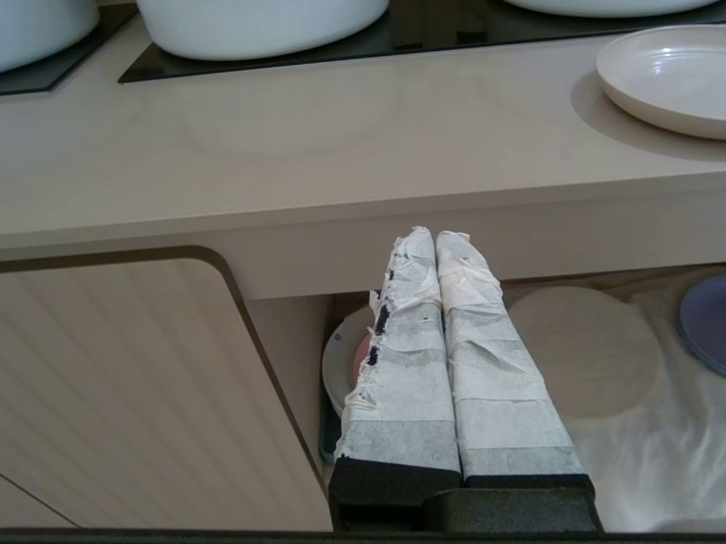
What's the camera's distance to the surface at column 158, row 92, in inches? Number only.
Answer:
21.7
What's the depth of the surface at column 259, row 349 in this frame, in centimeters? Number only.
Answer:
46.9
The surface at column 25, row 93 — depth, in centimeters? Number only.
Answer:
60.3
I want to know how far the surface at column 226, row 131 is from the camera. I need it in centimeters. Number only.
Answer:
46.6
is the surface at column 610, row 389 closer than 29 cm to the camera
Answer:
No.
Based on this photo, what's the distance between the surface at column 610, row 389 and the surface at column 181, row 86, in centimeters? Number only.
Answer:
68.7
